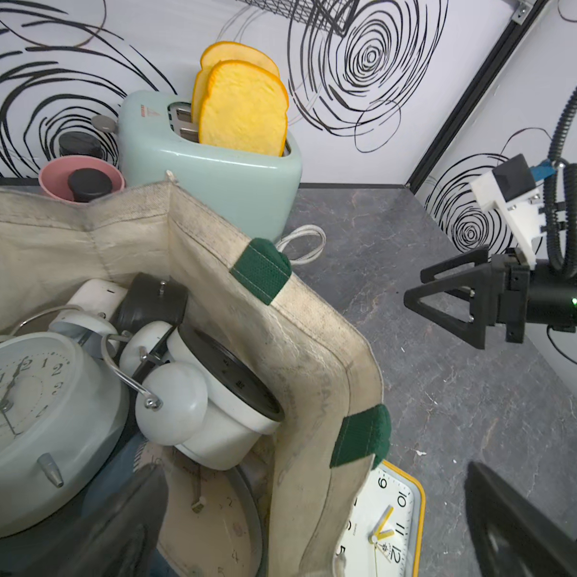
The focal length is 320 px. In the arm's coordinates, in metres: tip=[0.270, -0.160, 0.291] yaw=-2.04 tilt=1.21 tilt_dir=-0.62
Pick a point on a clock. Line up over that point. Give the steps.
Clock: pixel (6, 437)
Going straight down, the gripper lands at: (221, 537)
Gap right in the image: about -0.141 m
Gap up in the image: about 0.041 m
Image right, in the arm's axes = (cos(yaw), sin(yaw)) = (cos(-2.04), sin(-2.04)) = (-0.452, -0.892)
Image up, in the arm's axes = (-sin(yaw), cos(yaw)) = (0.892, -0.452)
Move = gap right * image right + gap up * image up = -0.141 * (-0.452, -0.892) + 0.041 * (0.892, -0.452) = (0.100, 0.107) m
New position = tip + move = (0.270, -0.160) + (0.100, 0.107) = (0.370, -0.053) m
Length of the move = sqrt(0.100^2 + 0.107^2) = 0.146 m
Lined up before the move (within 0.02 m)? 0.146 >= 0.02, so no
